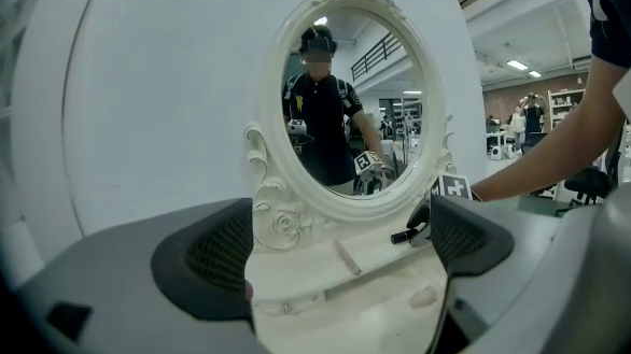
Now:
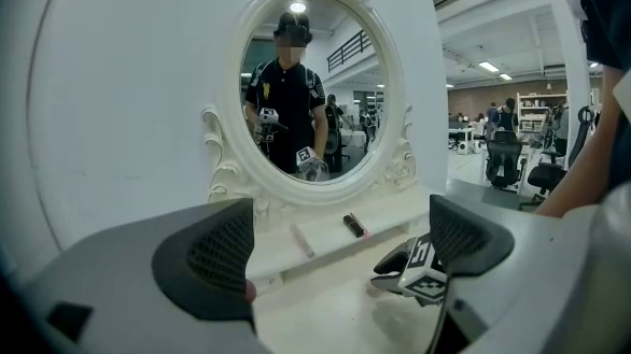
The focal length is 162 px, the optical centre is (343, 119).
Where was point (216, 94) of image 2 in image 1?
[259, 111]
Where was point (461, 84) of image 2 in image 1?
[490, 85]
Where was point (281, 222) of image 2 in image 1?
[324, 238]
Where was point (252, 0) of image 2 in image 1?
[287, 16]
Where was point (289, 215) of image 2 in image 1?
[332, 231]
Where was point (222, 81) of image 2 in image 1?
[263, 98]
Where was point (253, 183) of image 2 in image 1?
[297, 199]
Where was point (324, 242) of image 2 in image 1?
[369, 259]
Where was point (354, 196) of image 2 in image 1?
[398, 210]
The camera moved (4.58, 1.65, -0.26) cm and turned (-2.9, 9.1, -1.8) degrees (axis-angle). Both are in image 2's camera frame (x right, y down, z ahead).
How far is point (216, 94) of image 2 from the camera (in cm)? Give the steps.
Same point in image 1: (259, 111)
Lens distortion: too large to triangulate
Estimated depth ≈ 32.1 cm
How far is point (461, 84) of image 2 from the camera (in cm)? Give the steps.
Same point in image 1: (490, 85)
Lens distortion: too large to triangulate
Estimated depth ≈ 367.0 cm
